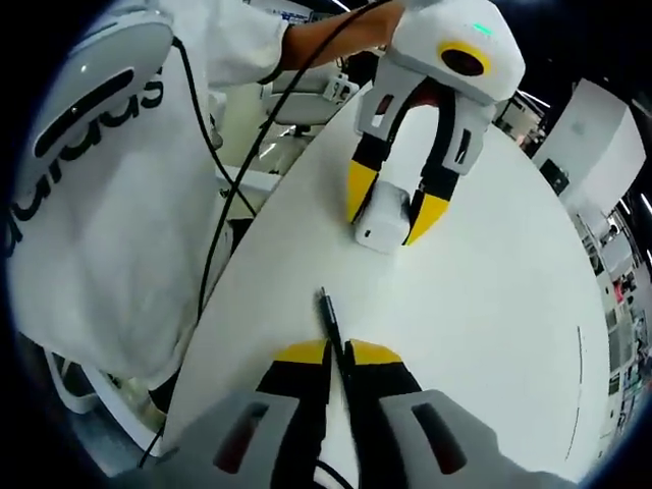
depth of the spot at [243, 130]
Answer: Roughly 55.0 inches
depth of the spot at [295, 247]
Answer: Roughly 6.3 inches
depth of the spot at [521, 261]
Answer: Roughly 9.1 inches
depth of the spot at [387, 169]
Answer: Roughly 9.9 inches
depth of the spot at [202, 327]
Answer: Roughly 4.3 inches
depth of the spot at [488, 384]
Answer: Roughly 4.9 inches
